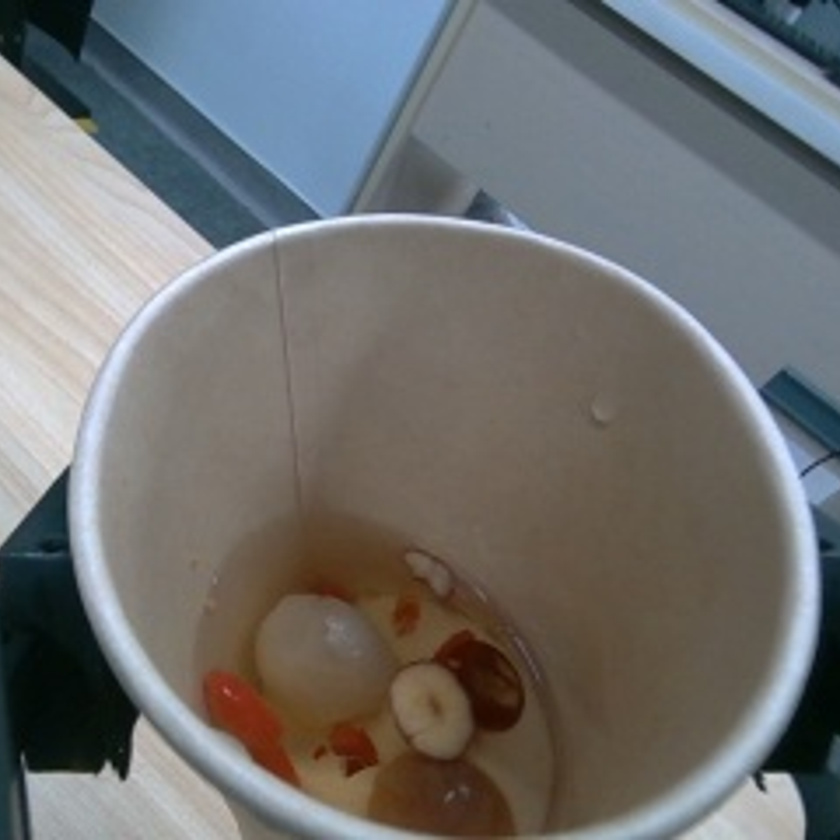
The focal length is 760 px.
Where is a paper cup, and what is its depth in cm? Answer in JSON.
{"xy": [446, 526], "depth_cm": 13.0}
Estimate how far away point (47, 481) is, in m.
0.266
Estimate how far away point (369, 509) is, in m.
0.132
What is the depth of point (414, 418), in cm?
11.6
